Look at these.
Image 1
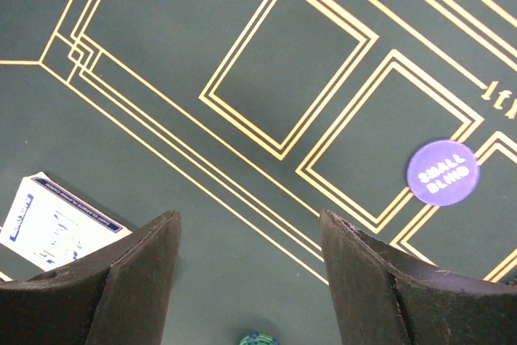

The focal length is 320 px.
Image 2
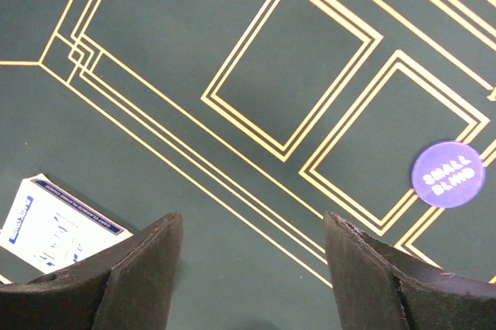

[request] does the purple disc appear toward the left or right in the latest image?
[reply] right
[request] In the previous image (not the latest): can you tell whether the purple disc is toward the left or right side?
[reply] right
